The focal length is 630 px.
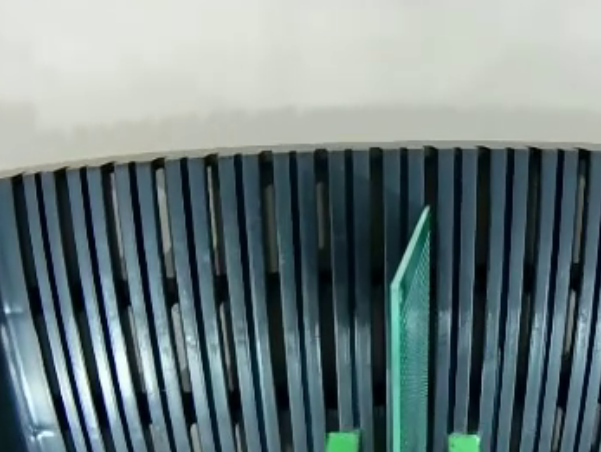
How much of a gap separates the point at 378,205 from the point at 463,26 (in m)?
0.066

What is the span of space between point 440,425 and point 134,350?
0.105 metres

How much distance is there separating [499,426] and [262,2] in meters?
0.162

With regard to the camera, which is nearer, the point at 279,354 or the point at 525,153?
the point at 525,153

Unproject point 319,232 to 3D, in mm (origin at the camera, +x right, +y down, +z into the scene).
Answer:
(6, 2, 186)

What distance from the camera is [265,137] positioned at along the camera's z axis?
7.89 inches

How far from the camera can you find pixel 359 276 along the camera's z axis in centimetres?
18.5

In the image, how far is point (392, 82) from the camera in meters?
0.194

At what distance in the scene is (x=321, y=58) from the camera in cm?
19.4

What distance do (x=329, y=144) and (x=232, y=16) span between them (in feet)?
0.175

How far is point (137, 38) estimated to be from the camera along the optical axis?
0.195 meters

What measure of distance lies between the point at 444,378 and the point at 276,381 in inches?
2.16

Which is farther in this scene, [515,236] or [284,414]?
[284,414]

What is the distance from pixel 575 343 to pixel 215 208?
0.124 metres

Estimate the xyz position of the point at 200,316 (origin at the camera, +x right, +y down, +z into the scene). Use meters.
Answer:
(-0.032, 0.028, 0.192)

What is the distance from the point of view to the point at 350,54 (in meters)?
0.193

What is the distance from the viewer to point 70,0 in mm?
192

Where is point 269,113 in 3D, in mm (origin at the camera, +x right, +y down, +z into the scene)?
(-11, -36, 198)

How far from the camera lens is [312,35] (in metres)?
0.192

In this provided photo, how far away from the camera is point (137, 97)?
0.199 metres
